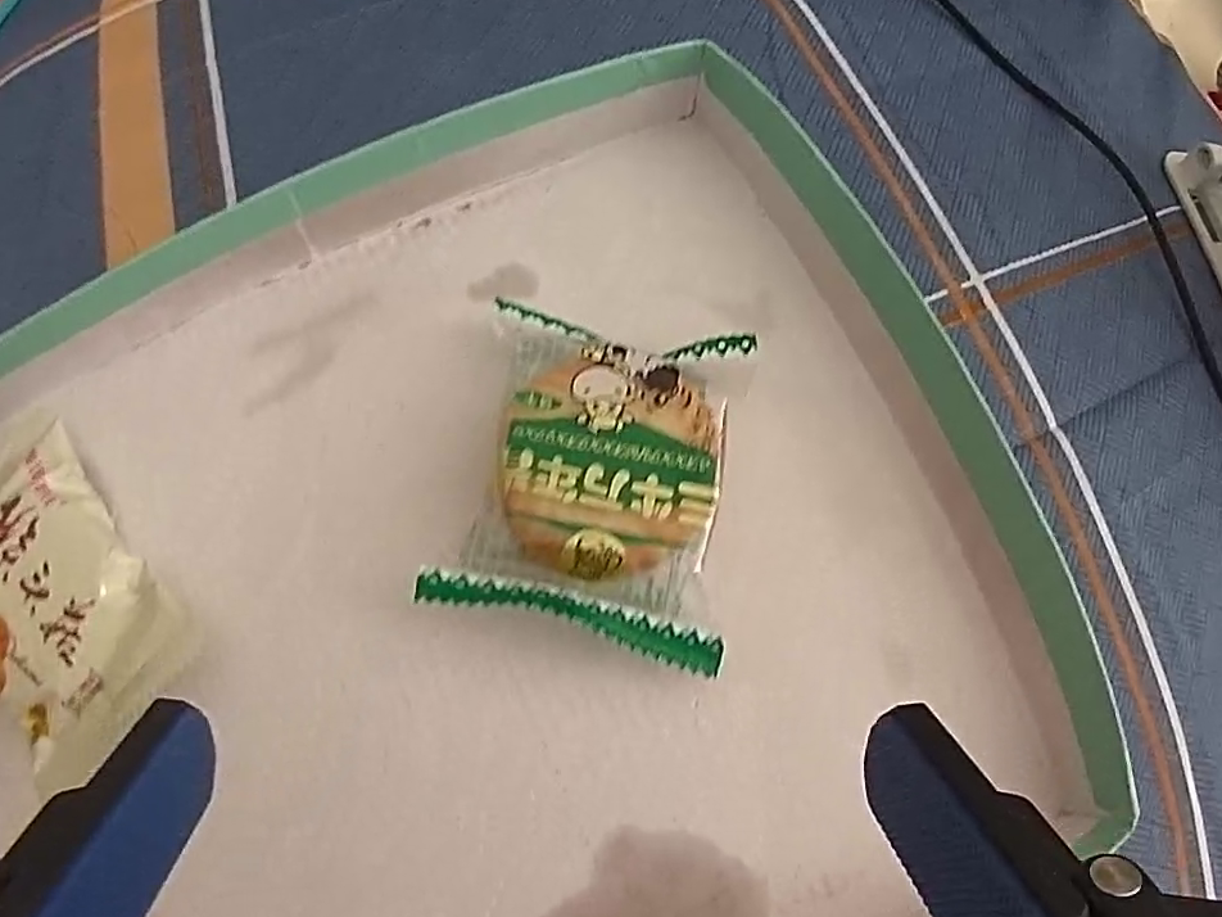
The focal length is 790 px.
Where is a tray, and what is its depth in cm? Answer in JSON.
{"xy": [507, 888], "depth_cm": 16.2}
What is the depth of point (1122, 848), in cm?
14.9
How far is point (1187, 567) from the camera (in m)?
0.169
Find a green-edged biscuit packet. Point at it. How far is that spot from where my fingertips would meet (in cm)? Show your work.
Where the fingertips would meet: pixel (538, 691), depth ≈ 12.9 cm
Green-edged biscuit packet: pixel (593, 529), depth ≈ 15.8 cm
Ahead = object depth - fingertip depth = 15.8 - 12.9 = 2.9 cm
Right of the fingertips ≈ 1.1 cm
Down from the fingertips ≈ -2.5 cm
Straight-line distance = √(ahead² + right² + down²) = √(2.9² + 1.1² + (-2.5)²) = 4.0 cm
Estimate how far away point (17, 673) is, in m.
0.162
